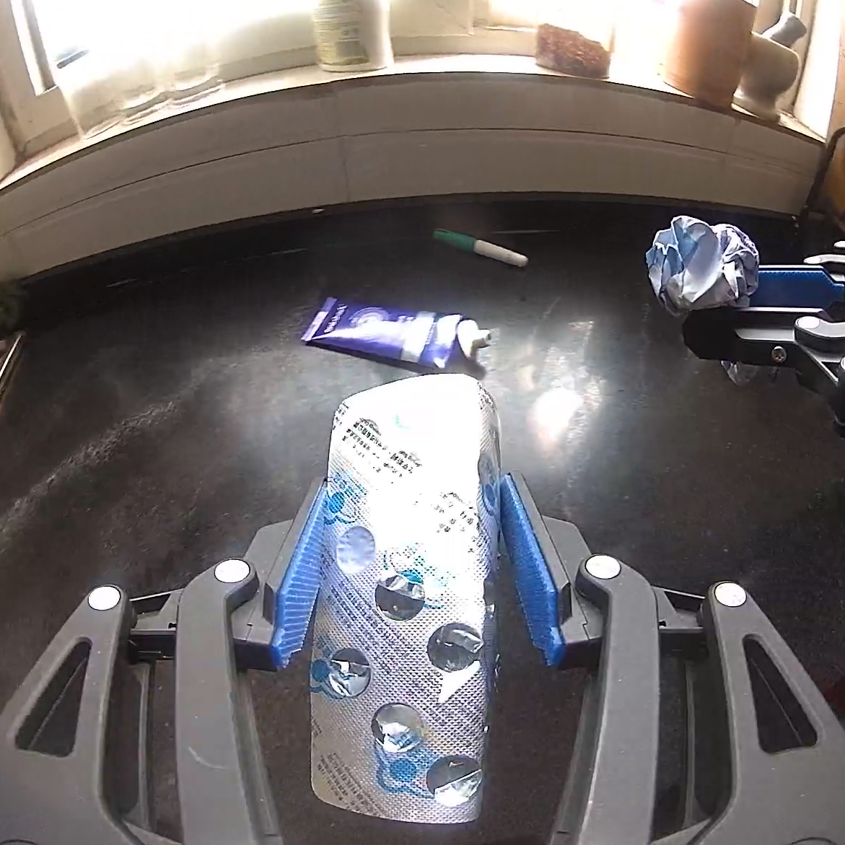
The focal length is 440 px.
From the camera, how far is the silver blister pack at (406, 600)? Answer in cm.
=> 8.9
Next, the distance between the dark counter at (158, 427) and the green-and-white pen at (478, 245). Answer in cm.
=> 33.6
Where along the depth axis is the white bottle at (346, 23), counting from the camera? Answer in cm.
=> 29.5
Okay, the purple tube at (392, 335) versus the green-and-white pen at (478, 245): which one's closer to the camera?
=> purple tube
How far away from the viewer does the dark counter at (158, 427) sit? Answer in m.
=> 0.315
